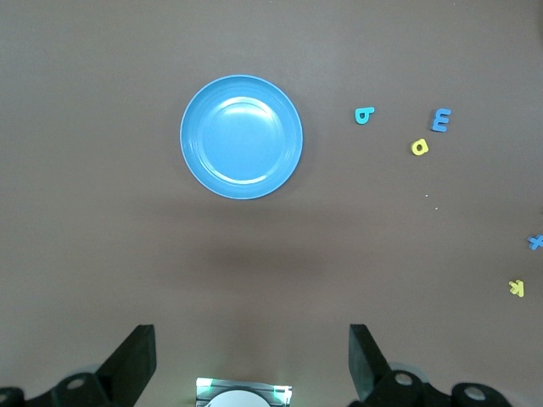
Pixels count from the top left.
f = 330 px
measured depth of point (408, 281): 24.4 in
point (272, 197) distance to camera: 22.8 in
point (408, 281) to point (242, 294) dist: 12.4 in
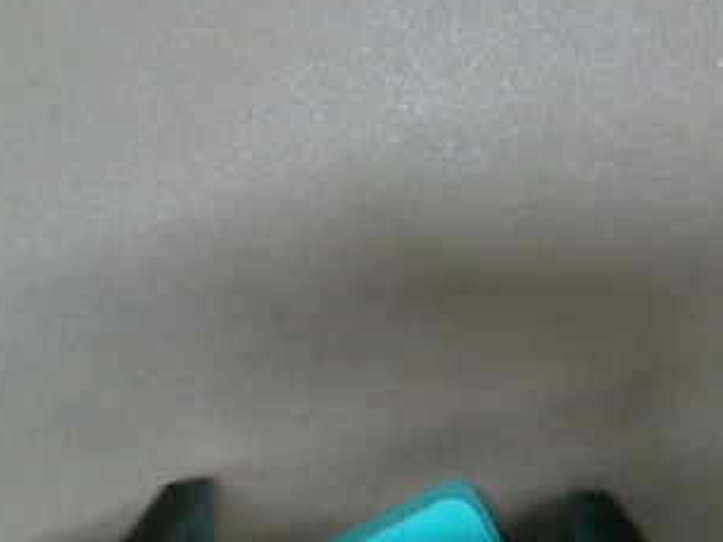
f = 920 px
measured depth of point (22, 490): 6.4 in
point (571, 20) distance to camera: 5.6 in
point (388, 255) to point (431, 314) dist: 0.5 in
